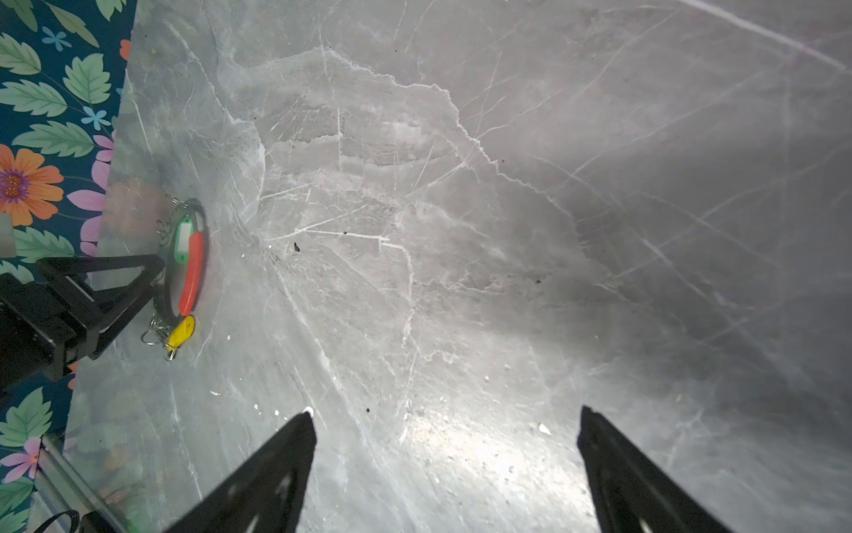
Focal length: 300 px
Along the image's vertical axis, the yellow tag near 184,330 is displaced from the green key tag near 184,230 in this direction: down.
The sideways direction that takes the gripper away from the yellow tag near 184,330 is right.
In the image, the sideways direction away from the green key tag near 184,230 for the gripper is right.
